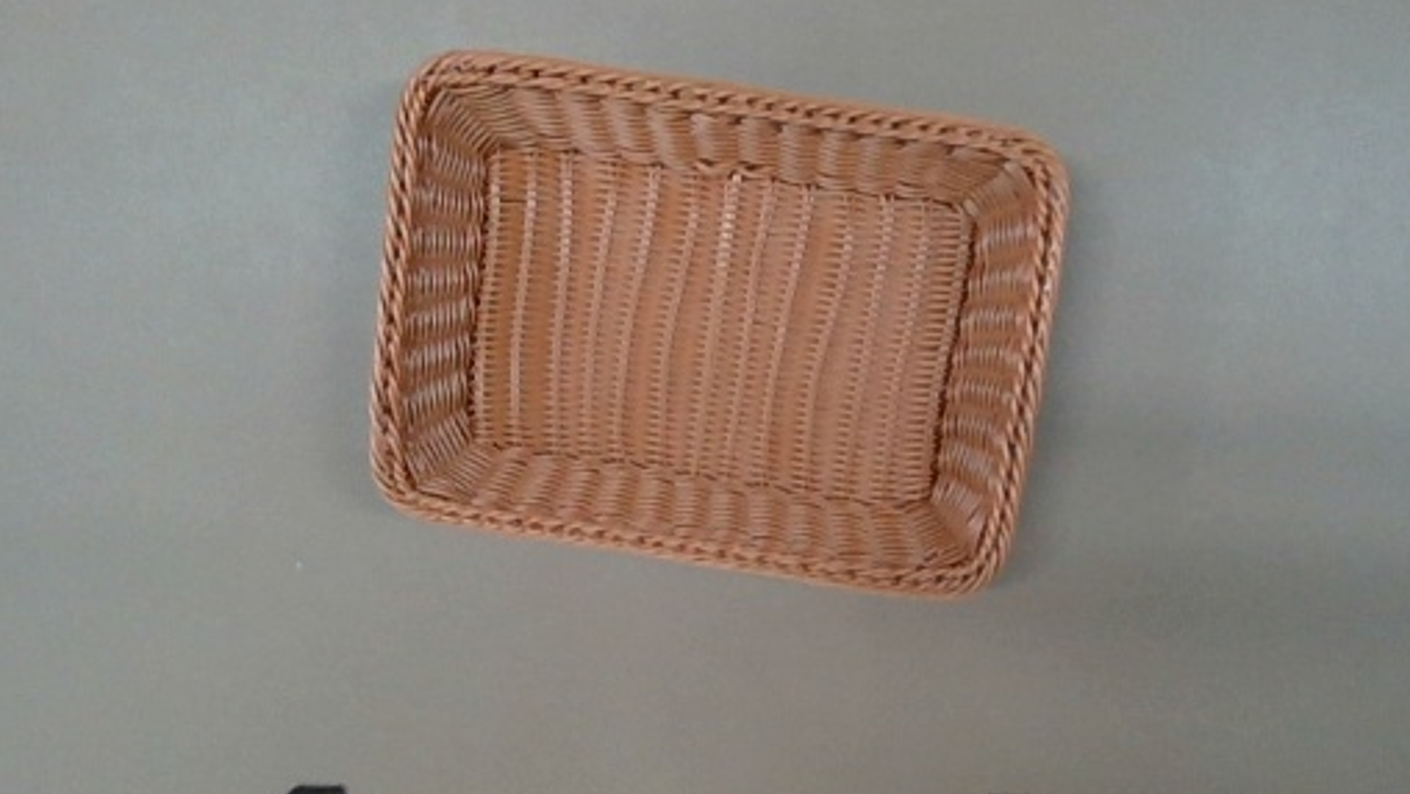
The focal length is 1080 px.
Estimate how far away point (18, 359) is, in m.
0.640
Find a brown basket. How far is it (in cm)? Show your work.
Pixel: (409, 298)
Edge pixels: (381, 275), (1042, 373)
Span in the image = √((1042 − 381)² + (373 − 275)²) = 668 px
Physical span ≈ 34.7 cm
Distance from the camera = focal length × physical span / span in the image = 1080 × 34.7 / 668 = 56.1 cm
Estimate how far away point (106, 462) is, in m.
0.647
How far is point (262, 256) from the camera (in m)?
0.625
